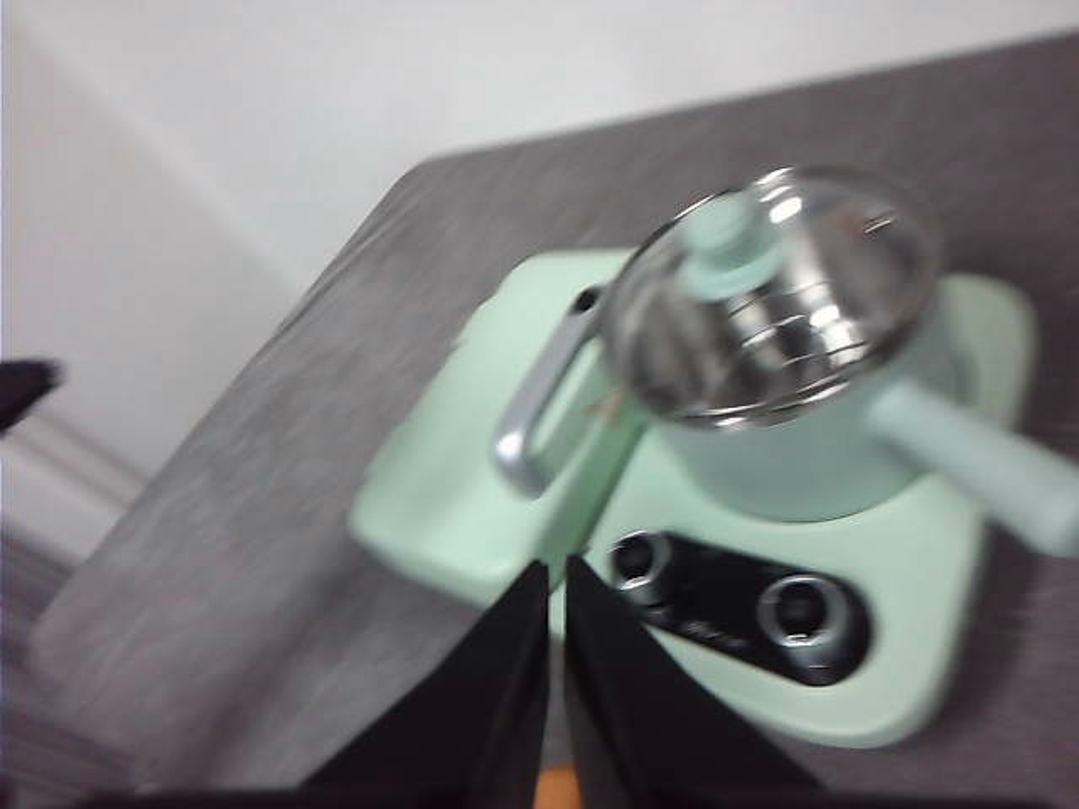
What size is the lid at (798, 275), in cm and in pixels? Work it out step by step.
Actual size ≈ 14.7 cm
Edges: (632, 390), (911, 198)
Size in the image = √((911 − 632)² + (390 − 198)²) = 339 px
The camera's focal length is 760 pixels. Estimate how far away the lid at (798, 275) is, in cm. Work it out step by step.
Distance from the camera = focal length × actual size / size in the image = 760 × 14.7 / 339 = 33.0 cm
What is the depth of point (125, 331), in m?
1.220
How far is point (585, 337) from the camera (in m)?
0.433
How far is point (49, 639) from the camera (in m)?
0.754
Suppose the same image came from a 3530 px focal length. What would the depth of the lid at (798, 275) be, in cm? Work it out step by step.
Distance from the camera = focal length × actual size / size in the image = 3530 × 14.7 / 339 = 153.1 cm
